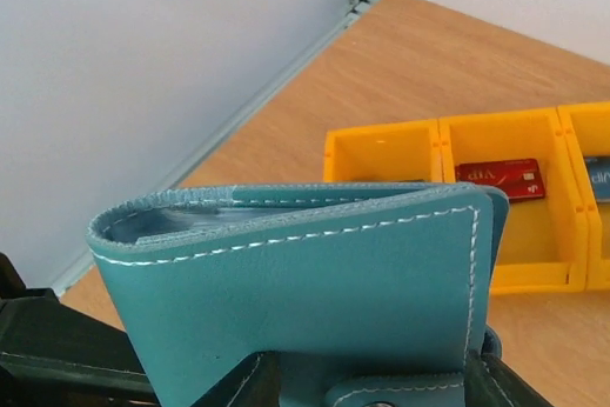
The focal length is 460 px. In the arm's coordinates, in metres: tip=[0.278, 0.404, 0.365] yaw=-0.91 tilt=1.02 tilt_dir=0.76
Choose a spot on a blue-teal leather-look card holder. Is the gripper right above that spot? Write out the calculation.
Blue-teal leather-look card holder: at (360, 281)
Going straight down, the gripper lands at: (371, 378)
Gap right in the picture ≈ 0.001 m
Gap up in the picture ≈ 0.012 m
Picture right, in the arm's axes = (cos(yaw), sin(yaw)) = (cos(-0.91), sin(-0.91)) = (0.614, -0.790)
Picture up, in the arm's axes = (-sin(yaw), cos(yaw)) = (0.790, 0.614)
Move = gap right · picture right + gap up · picture up = 0.001 · (0.614, -0.790) + 0.012 · (0.790, 0.614) = (0.010, 0.007) m
New position = tip + move = (0.278, 0.404) + (0.010, 0.007) = (0.288, 0.411) m
Length of the move = √(0.010² + 0.007²) = 0.012 m
Lined up (within 0.02 m)? 0.012 < 0.02, so yes
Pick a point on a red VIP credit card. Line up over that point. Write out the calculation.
Red VIP credit card: at (516, 177)
Going straight down, the gripper lands at: (371, 378)
Gap right in the picture ≈ 0.106 m
Gap up in the picture ≈ 0.283 m
Picture right, in the arm's axes = (cos(yaw), sin(yaw)) = (cos(-0.91), sin(-0.91)) = (0.614, -0.790)
Picture up, in the arm's axes = (-sin(yaw), cos(yaw)) = (0.790, 0.614)
Move = gap right · picture right + gap up · picture up = 0.106 · (0.614, -0.790) + 0.283 · (0.790, 0.614) = (0.289, 0.090) m
New position = tip + move = (0.278, 0.404) + (0.289, 0.090) = (0.567, 0.494) m
Length of the move = √(0.289² + 0.090²) = 0.303 m
Lined up before the move (within 0.02 m)? 0.303 ≥ 0.02, so no
